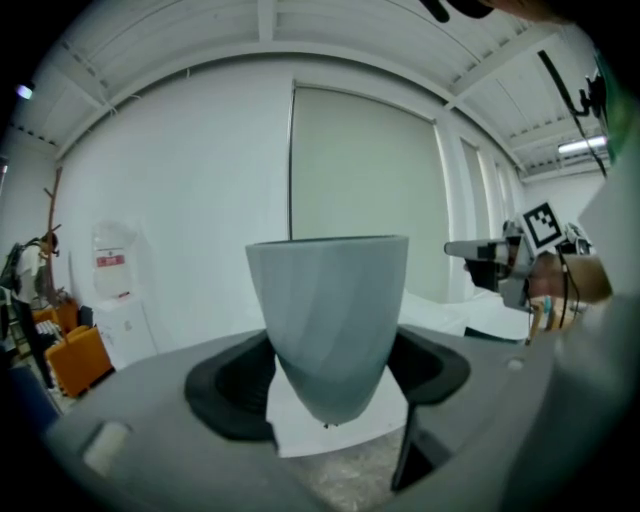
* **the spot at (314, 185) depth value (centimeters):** 103.7
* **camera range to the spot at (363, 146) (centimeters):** 112.3
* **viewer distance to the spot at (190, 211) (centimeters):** 75.7
